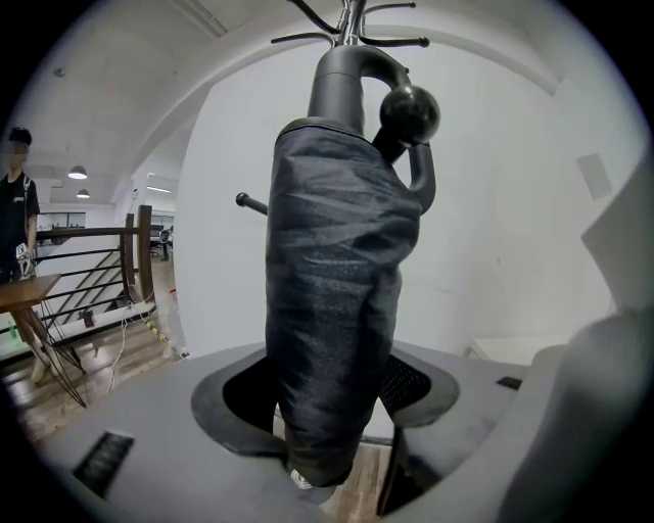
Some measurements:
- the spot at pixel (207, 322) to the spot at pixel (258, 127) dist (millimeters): 1016
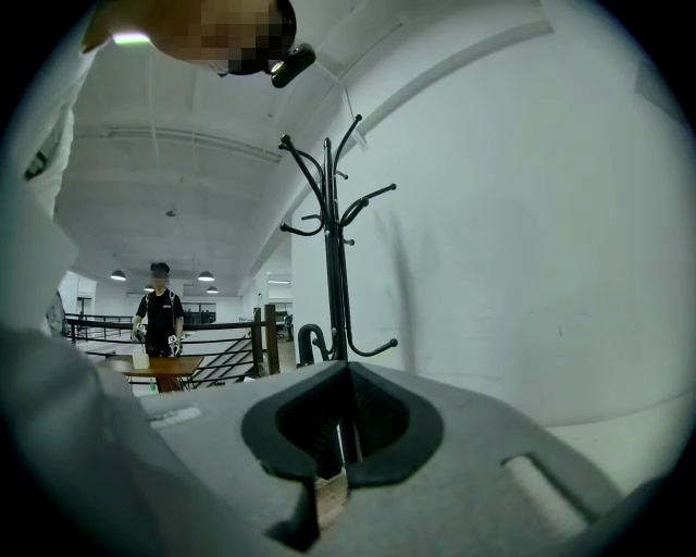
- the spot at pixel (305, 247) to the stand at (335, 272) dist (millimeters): 990
